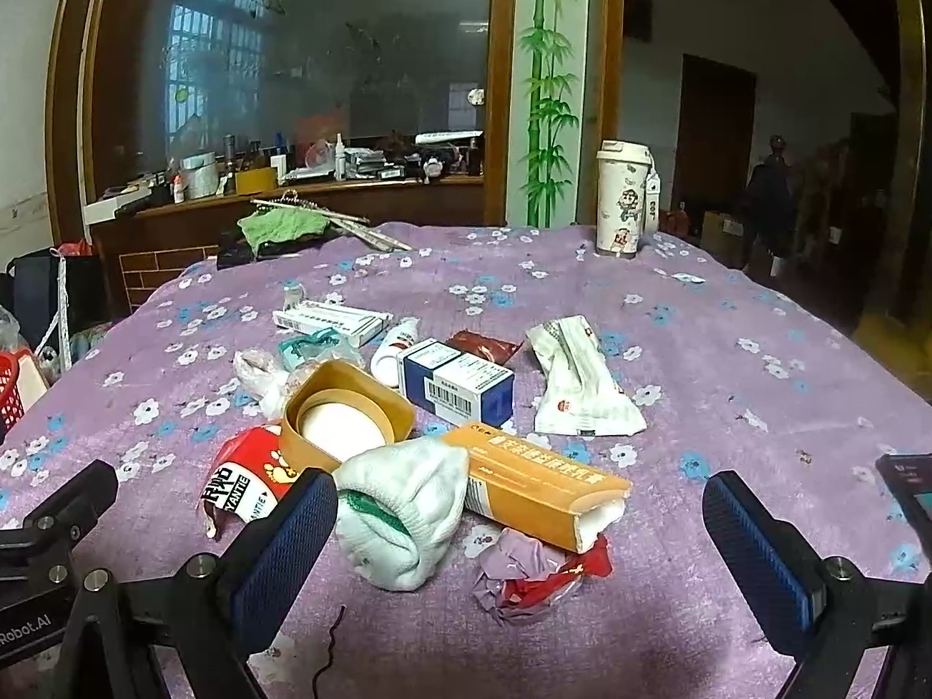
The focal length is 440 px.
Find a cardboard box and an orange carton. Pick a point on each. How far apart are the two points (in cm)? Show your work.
Cardboard box: pixel (447, 382), depth ≈ 27.1 cm
Orange carton: pixel (546, 489), depth ≈ 19.2 cm
Difference in the image plane ≈ 7.1 cm
Depth difference = 27.1 − 19.2 = 7.9 cm
Distance = √(difference in the image plane² + depth difference²) = √(7.1² + 7.9²) = 10.6 cm
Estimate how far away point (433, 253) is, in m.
0.633
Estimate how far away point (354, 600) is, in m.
0.160
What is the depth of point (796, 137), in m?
3.795
